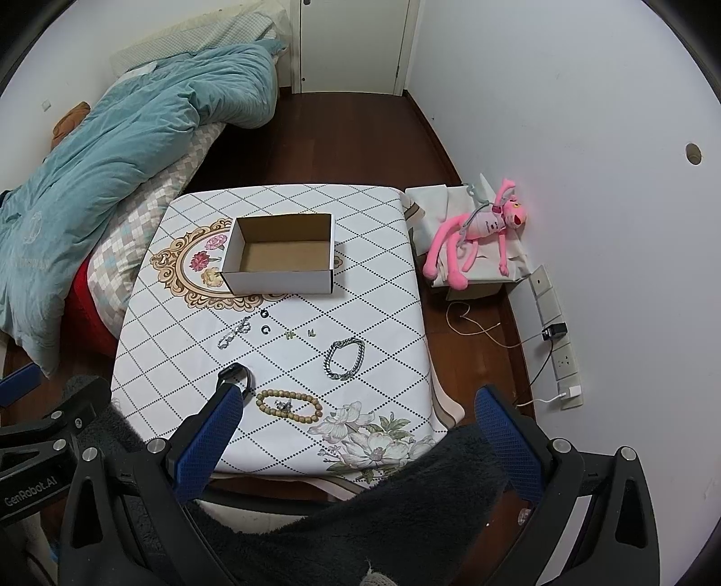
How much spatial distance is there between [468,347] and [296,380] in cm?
70.8

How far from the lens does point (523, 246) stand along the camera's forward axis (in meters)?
0.81

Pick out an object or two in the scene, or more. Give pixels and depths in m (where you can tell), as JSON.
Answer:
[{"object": "silver chain bracelet", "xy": [345, 359]}, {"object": "open white cardboard box", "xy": [282, 255], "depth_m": 0.495}, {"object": "thin silver chain", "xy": [235, 331]}, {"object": "pink plush toy", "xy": [478, 230], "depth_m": 0.847}, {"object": "wooden bead bracelet", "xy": [289, 402]}]

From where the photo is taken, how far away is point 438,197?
3.076 ft

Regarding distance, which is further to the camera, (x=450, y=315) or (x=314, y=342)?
(x=450, y=315)

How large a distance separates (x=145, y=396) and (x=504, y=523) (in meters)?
1.11

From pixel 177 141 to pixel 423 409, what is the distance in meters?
0.87

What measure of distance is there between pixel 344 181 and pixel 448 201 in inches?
22.20

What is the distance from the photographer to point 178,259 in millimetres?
477

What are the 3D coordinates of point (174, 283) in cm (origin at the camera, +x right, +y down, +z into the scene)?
(-35.8, -4.5, 45.3)

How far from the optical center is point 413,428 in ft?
1.24

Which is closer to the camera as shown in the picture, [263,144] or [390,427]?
[390,427]

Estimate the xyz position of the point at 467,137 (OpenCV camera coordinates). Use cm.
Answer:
(51.3, -80.2, 107.3)

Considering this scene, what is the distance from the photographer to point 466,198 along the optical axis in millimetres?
950

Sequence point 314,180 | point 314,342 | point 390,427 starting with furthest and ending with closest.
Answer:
point 314,180
point 314,342
point 390,427

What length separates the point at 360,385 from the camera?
1.327 feet

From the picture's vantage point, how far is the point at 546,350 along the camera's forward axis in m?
0.71

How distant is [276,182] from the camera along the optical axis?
1.24 metres
